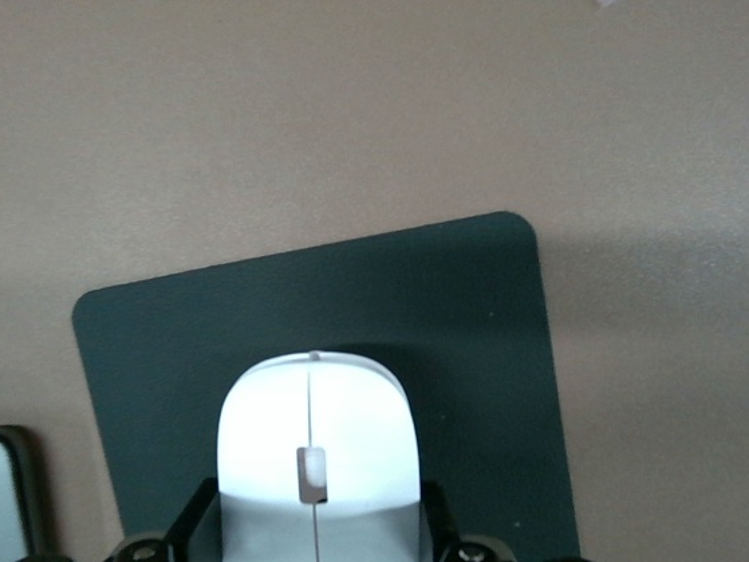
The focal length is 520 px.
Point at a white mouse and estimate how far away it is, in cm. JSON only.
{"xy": [318, 445], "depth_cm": 14.4}
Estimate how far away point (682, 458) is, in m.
0.176
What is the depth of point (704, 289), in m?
0.169
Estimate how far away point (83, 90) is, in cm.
17.4
